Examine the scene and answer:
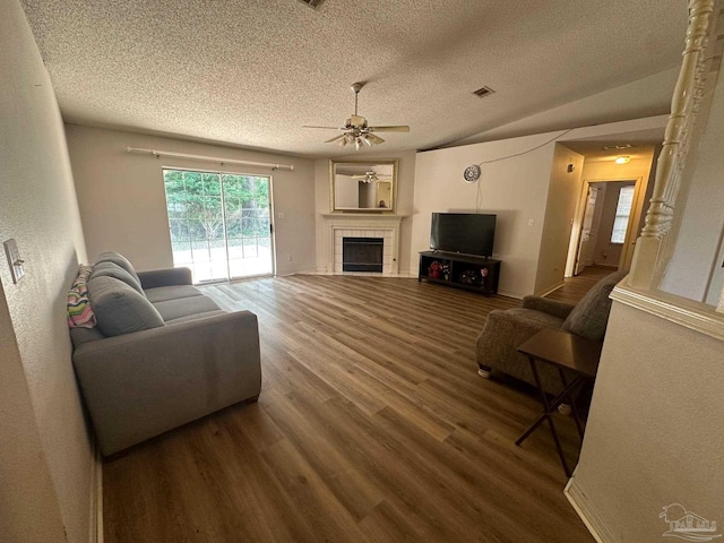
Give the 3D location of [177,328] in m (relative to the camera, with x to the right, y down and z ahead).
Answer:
(-1.07, 0.33, 1.65)

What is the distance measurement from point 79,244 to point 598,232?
998cm

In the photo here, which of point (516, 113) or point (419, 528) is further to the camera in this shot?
point (516, 113)

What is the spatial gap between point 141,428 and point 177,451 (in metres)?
0.23

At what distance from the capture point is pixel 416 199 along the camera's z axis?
19.0 ft

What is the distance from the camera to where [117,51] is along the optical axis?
2.19m

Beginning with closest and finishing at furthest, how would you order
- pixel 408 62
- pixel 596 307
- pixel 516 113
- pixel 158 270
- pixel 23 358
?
pixel 23 358 → pixel 596 307 → pixel 408 62 → pixel 158 270 → pixel 516 113

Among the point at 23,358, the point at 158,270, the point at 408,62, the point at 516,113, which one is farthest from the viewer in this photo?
the point at 516,113

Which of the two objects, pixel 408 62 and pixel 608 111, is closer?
pixel 408 62

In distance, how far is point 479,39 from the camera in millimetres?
2371

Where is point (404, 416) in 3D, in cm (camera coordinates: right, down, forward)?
(28, 97, 191)

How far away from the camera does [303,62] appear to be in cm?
248

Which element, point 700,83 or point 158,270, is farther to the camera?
point 158,270

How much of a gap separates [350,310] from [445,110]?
2.97m

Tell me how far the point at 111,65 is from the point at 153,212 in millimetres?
2451

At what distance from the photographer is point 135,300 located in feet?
5.40

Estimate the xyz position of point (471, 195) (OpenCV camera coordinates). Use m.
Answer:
(1.92, -1.34, 5.03)

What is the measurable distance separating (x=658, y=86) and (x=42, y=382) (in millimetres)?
5583

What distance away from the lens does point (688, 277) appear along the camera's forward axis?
2539 mm

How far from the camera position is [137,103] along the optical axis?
10.1 ft

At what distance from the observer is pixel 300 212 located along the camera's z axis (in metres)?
6.00

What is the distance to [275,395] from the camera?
2.11 metres

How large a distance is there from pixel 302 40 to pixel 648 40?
123 inches
